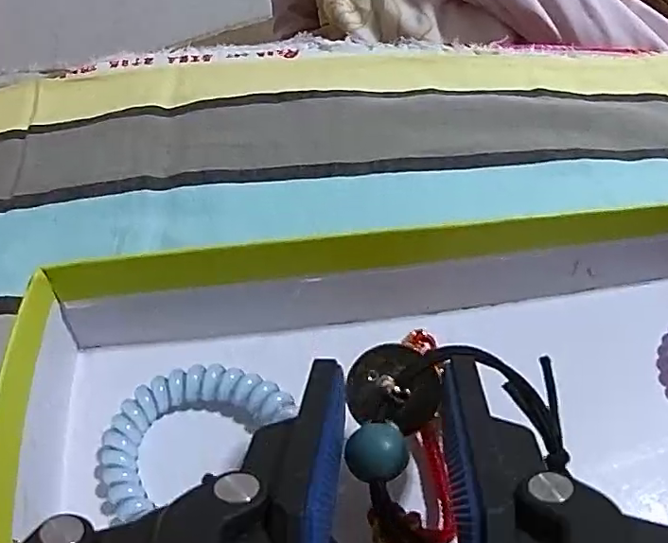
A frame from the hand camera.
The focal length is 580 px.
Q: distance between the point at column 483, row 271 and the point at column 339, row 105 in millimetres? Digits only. 117
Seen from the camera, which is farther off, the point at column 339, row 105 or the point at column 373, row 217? point at column 339, row 105
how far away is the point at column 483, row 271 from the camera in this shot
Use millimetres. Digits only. 164
